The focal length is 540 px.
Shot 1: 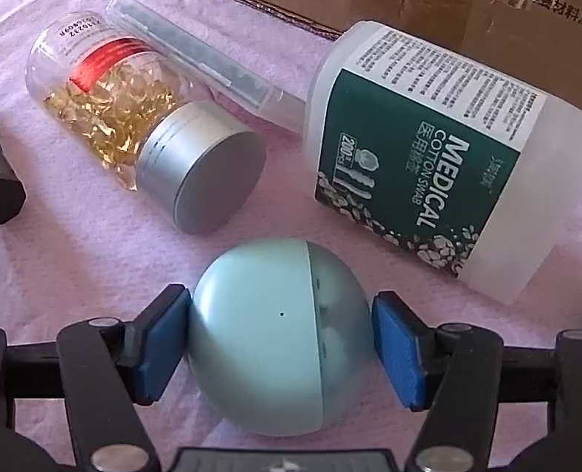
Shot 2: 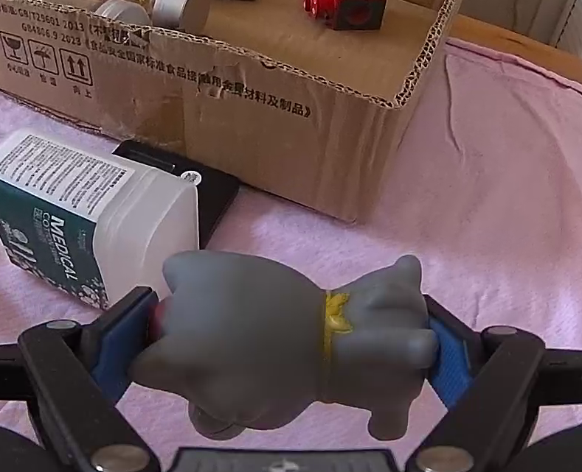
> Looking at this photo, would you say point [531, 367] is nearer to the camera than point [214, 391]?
Yes
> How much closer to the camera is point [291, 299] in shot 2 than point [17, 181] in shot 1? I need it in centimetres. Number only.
5.6
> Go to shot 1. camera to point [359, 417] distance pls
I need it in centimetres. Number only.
15.1
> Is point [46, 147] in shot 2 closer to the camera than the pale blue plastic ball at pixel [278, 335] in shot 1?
No
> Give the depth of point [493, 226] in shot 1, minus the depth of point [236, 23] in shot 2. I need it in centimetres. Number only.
-20.7
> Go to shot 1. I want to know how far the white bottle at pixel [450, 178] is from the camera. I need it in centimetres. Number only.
14.5
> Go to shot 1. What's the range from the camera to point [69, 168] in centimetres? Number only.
20.0
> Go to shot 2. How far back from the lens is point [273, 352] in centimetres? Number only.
11.5
